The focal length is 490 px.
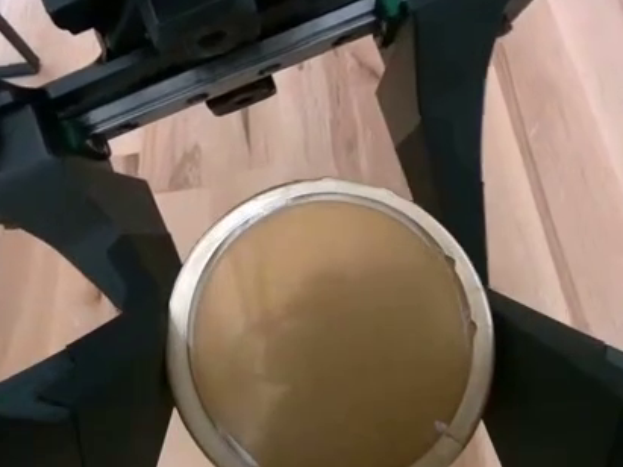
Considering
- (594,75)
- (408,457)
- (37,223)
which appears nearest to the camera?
(408,457)

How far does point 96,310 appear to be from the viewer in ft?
0.867

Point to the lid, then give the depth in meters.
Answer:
(179, 399), 0.086 meters

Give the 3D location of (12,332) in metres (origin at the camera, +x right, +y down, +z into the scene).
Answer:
(-0.167, 0.055, 0.263)

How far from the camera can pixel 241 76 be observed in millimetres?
125

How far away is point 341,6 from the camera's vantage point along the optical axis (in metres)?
0.121

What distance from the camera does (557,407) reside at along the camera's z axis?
0.074m

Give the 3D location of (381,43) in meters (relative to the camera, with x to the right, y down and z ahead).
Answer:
(0.019, -0.051, 0.133)

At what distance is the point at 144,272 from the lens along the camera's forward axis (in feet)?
0.386

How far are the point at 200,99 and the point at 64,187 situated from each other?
0.138 ft

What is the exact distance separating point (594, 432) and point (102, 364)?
66 mm

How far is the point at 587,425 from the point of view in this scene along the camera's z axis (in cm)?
6.8

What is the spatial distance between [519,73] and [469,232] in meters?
0.224

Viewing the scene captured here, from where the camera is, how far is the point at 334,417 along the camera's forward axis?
0.085 meters

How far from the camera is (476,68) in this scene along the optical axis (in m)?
0.110

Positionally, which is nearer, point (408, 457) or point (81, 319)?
point (408, 457)

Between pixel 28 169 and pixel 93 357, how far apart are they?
0.179 feet

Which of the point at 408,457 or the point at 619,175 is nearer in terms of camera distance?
the point at 408,457
